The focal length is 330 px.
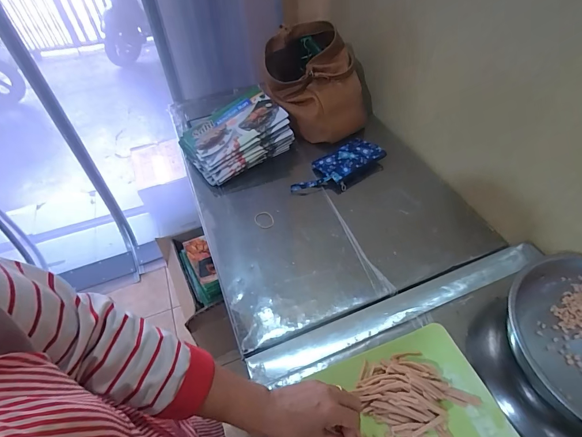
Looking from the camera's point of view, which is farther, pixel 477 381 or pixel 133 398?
pixel 477 381

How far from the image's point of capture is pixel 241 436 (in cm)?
105.8

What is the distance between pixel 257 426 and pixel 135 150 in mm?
1971

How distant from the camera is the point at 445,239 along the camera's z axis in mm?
730

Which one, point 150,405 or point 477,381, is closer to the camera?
point 150,405

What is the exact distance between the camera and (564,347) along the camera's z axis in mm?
503

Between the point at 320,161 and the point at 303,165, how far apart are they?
0.421 ft

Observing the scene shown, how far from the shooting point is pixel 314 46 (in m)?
1.011

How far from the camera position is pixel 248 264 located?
0.712 metres

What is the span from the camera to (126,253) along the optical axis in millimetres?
1576

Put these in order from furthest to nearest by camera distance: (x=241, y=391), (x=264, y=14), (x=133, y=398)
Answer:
1. (x=264, y=14)
2. (x=241, y=391)
3. (x=133, y=398)

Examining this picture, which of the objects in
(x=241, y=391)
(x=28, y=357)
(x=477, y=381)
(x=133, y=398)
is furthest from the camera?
(x=477, y=381)

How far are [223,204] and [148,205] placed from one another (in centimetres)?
109.7

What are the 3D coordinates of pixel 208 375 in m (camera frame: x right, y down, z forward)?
(-0.095, 0.180, 0.377)

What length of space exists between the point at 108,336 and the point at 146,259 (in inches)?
53.95

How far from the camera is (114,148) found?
250.7cm

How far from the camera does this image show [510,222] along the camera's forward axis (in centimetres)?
71.5

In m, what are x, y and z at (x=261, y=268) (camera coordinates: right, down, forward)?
(-0.062, 0.108, 0.704)

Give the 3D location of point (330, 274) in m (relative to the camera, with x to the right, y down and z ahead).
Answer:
(0.082, 0.115, 0.682)

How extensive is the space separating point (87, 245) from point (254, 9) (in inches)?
55.28

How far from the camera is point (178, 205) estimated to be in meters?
1.725

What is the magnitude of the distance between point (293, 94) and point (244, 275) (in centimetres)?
54.6

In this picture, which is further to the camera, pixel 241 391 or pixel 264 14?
pixel 264 14
